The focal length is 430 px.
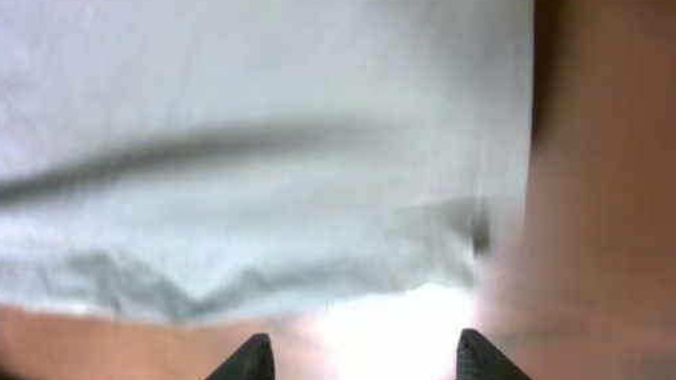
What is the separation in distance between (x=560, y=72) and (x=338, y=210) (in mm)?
135

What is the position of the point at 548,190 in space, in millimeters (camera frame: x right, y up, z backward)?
(107, 0, -213)

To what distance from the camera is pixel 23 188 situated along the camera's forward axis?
329mm

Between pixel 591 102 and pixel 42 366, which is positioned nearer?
pixel 591 102

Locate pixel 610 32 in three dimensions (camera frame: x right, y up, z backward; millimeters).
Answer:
(117, 68, -181)

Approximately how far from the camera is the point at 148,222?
303 millimetres

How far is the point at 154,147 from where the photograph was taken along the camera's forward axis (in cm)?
27.8

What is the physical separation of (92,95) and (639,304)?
0.34m

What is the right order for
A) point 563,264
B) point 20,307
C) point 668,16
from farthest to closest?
1. point 20,307
2. point 563,264
3. point 668,16

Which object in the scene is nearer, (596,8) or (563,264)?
(596,8)

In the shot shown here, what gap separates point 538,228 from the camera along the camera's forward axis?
22.2 centimetres

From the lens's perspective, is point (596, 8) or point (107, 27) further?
point (107, 27)

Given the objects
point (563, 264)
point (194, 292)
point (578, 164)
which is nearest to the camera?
point (578, 164)

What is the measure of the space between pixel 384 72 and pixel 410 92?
0.053ft

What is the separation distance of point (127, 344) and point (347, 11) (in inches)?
12.64

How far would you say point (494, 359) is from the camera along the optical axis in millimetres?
75

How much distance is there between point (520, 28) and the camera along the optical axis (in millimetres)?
191

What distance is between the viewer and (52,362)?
0.41 meters

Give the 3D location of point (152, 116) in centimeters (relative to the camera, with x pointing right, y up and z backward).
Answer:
(-11.2, 4.4, -27.0)

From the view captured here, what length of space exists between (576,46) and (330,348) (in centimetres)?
23.5

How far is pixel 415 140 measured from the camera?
8.86 inches

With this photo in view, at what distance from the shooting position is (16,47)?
0.922ft

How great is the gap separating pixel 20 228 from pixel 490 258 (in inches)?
13.76
